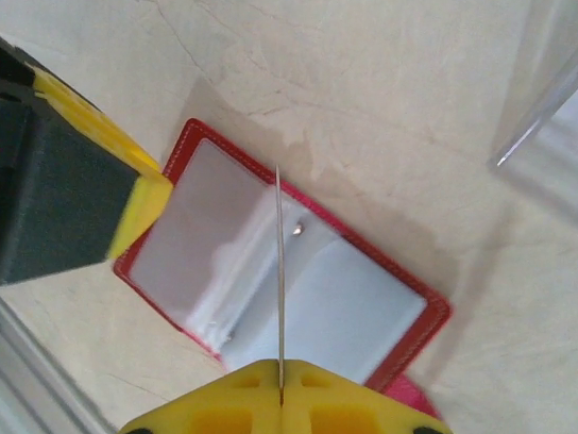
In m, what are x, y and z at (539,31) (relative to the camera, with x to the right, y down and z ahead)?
(0.096, -0.071, 0.164)

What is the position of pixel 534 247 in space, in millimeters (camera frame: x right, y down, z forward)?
(98, 12, 169)

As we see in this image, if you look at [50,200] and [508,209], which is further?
[508,209]

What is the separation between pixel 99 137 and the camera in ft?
0.442

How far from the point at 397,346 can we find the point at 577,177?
0.321 feet

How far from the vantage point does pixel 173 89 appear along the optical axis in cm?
22.9

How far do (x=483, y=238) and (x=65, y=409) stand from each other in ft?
0.922

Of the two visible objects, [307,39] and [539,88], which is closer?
[539,88]

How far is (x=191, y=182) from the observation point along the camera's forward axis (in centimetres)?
22.3

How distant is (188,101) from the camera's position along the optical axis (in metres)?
0.226

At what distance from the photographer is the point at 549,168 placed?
166mm

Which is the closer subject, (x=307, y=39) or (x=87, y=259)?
(x=87, y=259)

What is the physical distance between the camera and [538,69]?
0.165 m

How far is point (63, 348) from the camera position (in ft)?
0.902

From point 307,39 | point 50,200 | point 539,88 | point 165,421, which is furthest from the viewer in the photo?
point 307,39

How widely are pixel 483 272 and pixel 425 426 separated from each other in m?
0.130

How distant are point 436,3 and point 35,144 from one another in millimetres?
162

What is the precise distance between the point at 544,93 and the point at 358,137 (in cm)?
7.4

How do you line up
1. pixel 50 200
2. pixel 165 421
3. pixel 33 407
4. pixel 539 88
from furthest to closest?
pixel 33 407
pixel 539 88
pixel 50 200
pixel 165 421

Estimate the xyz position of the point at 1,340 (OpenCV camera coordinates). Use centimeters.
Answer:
(-21.4, 9.2, 29.9)

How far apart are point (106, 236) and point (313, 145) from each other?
0.340ft

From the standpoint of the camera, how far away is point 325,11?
19.5 centimetres

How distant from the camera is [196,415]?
0.222ft
